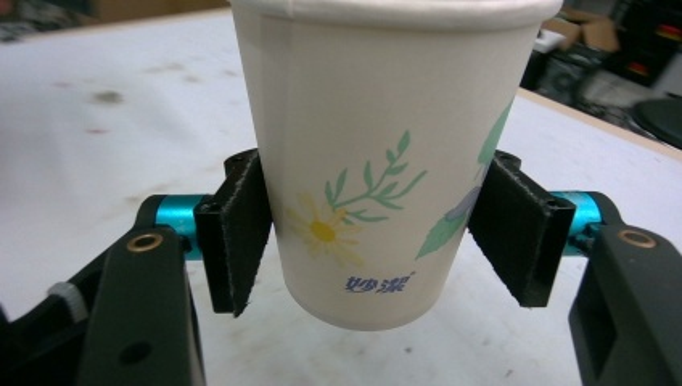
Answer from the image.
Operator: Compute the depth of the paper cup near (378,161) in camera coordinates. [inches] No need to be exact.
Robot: 3 in
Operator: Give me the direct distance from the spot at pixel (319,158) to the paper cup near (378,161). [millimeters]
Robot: 12 mm
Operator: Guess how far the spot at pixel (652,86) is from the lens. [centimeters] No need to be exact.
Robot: 207 cm
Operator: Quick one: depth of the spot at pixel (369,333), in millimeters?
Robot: 162 mm
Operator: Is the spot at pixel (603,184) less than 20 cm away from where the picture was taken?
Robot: no
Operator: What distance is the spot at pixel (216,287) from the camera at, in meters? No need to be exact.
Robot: 0.08 m
